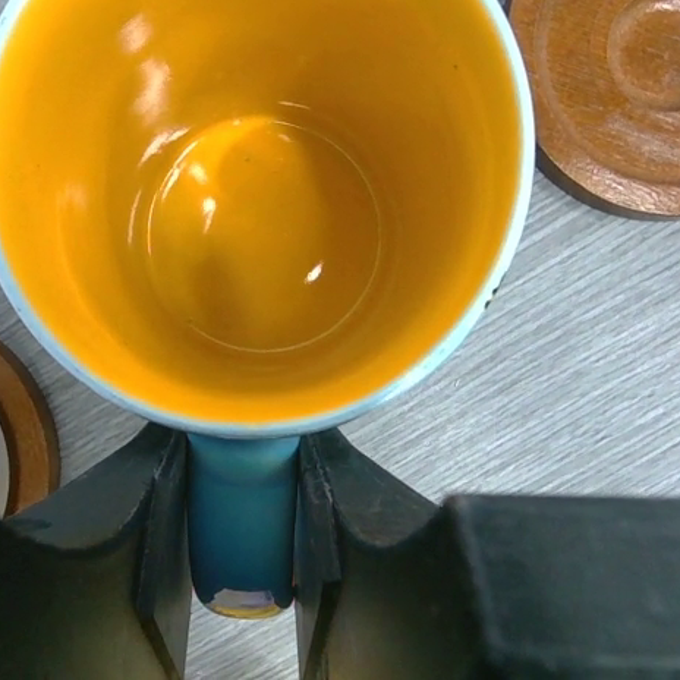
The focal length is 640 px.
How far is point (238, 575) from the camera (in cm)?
11.3
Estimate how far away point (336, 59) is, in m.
0.119
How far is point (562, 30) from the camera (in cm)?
20.1
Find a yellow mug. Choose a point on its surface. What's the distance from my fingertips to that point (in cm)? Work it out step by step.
Where the fingertips would meet: pixel (242, 408), depth ~ 14.9 cm
Yellow mug: pixel (251, 138), depth ~ 14.3 cm
Forward = object depth - fingertip depth = 14.3 - 14.9 = -0.6 cm
Right of the fingertips ~ 0.2 cm
Down from the fingertips ~ -6.2 cm
Total distance = sqrt(forward**2 + right**2 + down**2) = sqrt((-0.6)**2 + 0.2**2 + (-6.2)**2) = 6.2 cm
